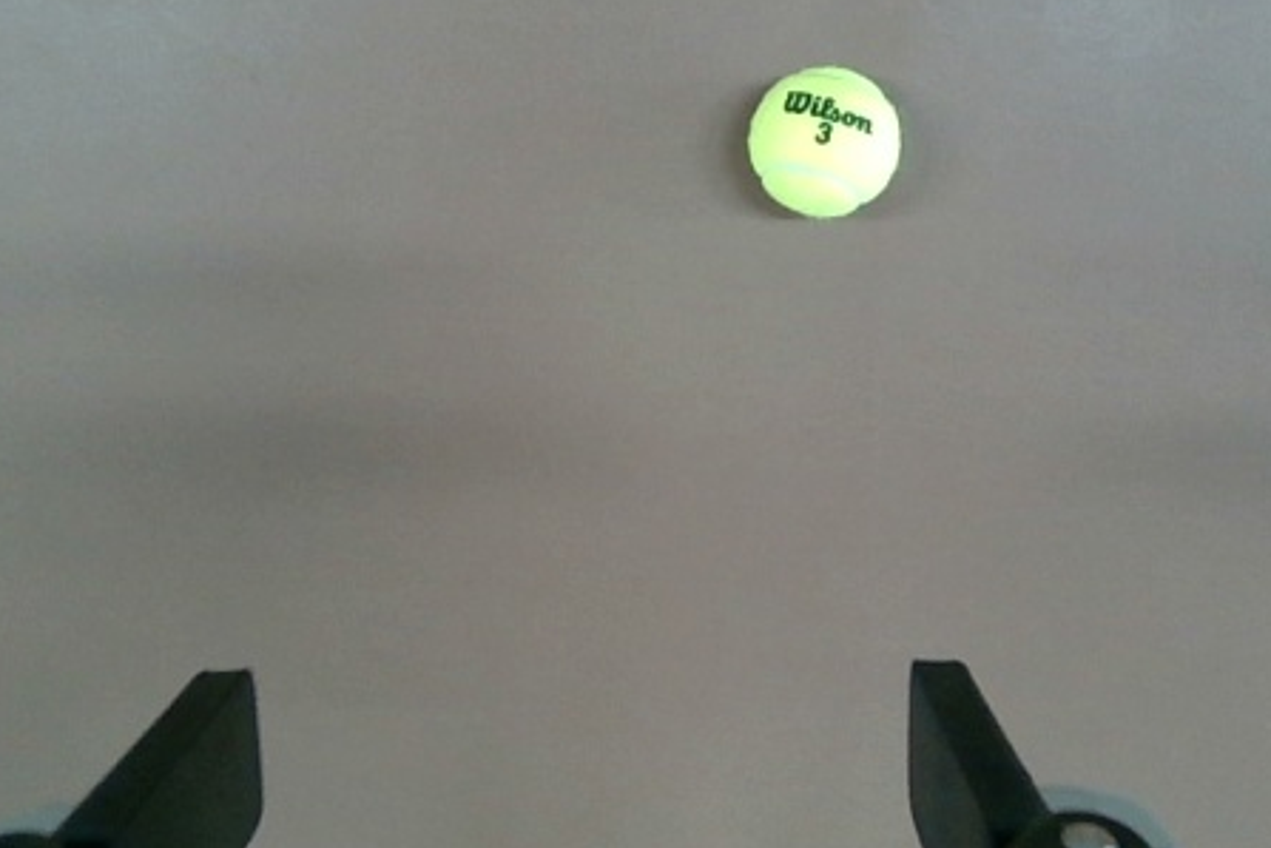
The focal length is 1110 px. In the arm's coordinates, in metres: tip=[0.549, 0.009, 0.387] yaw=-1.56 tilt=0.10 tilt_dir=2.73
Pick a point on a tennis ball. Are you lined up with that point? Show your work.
Tennis ball: pixel (826, 126)
Where the gripper would land: (670, 259)
Offset right in the image: about 0.070 m
Offset up in the image: about 0.067 m
Image right, in the arm's axes = (cos(yaw), sin(yaw)) = (cos(-1.56), sin(-1.56)) = (0.011, -1.000)
Image up, in the arm's axes = (-sin(yaw), cos(yaw)) = (1.000, 0.011)
Move = offset right * image right + offset up * image up = 0.070 * (0.011, -1.000) + 0.067 * (1.000, 0.011) = (0.068, -0.069) m
New position = tip + move = (0.549, 0.009) + (0.068, -0.069) = (0.617, -0.060) m
Distance to move = sqrt(0.068^2 + (-0.069)^2) = 0.097 m
Lined up (within 0.02 m)? 0.097 >= 0.02, so no
